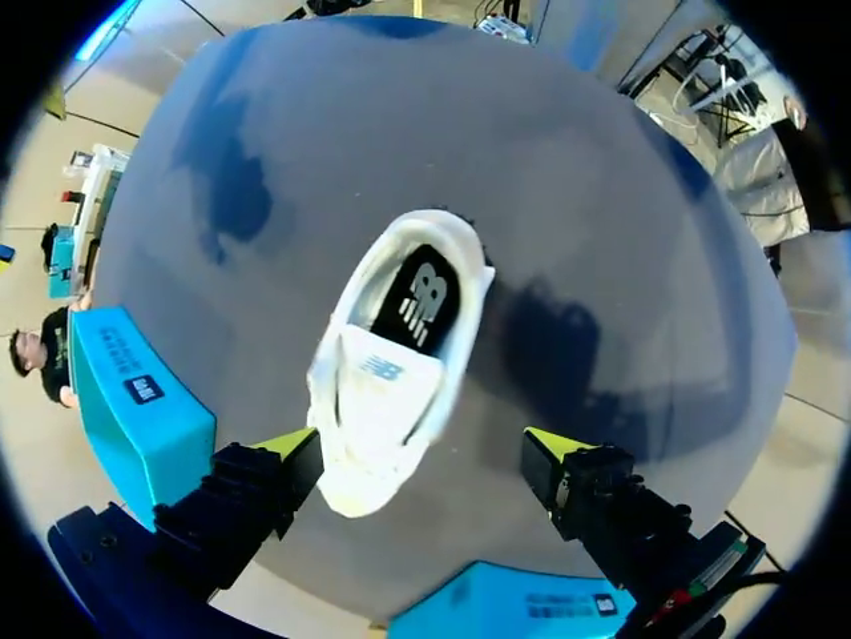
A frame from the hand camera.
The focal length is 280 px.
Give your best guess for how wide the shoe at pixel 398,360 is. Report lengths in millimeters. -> approx. 92 millimeters
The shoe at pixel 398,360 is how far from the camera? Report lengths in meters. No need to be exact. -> approx. 0.16 meters
